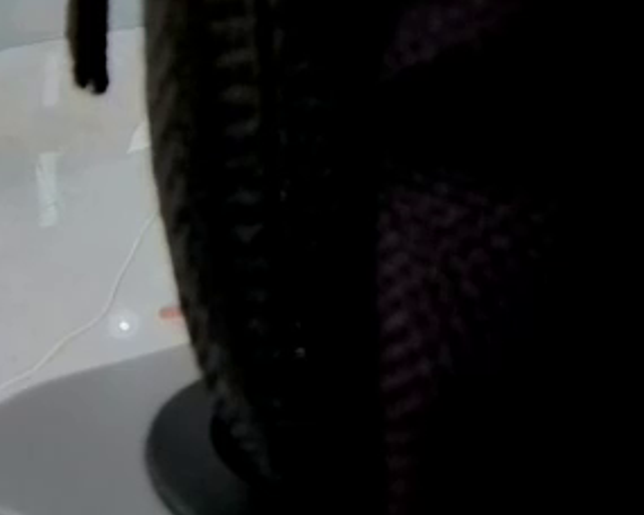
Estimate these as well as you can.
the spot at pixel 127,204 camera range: 0.723 m
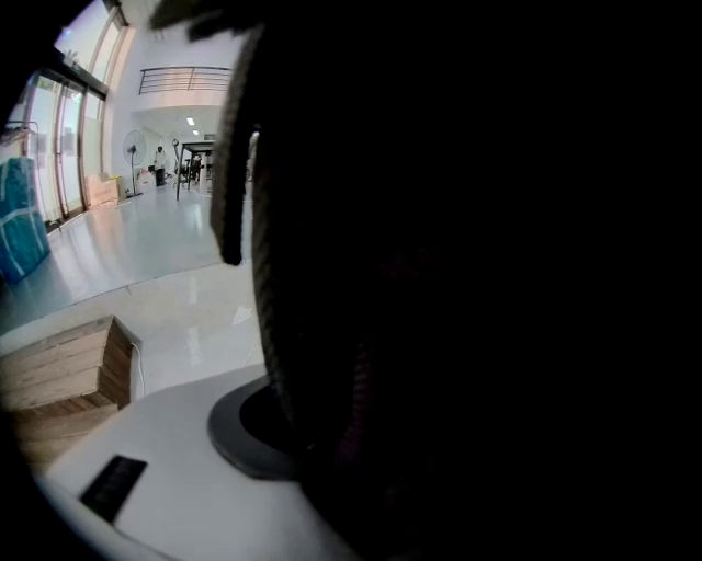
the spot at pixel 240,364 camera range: 0.505 m
